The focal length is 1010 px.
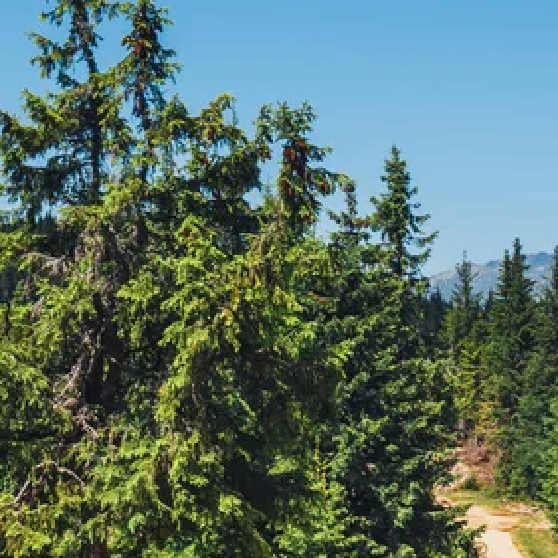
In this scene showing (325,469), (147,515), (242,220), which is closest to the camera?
(147,515)

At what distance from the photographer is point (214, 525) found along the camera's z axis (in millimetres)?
18039

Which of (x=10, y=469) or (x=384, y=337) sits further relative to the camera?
(x=384, y=337)

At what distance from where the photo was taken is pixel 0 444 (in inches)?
762

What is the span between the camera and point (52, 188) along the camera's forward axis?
67.5 feet

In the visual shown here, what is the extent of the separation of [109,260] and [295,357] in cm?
400

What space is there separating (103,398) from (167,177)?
451cm

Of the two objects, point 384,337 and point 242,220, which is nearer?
point 242,220

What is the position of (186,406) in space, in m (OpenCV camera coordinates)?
(-1.66, 2.32, 18.25)

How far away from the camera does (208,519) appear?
1784 centimetres

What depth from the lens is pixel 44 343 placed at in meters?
18.7

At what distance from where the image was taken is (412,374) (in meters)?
36.3

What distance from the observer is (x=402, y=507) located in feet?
111

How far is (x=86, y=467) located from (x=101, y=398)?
2086 mm

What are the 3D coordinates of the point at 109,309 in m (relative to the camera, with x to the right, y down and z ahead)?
(-3.22, 0.60, 19.48)

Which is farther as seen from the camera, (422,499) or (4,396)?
(422,499)

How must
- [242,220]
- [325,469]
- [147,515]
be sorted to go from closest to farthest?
[147,515] < [242,220] < [325,469]

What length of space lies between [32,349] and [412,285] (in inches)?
986

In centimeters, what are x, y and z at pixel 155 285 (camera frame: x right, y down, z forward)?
(-225, 15, 1869)

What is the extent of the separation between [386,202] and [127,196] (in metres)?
25.4

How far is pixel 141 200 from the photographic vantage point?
64.8ft

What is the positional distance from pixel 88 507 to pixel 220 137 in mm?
7482

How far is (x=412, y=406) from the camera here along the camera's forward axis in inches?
1406
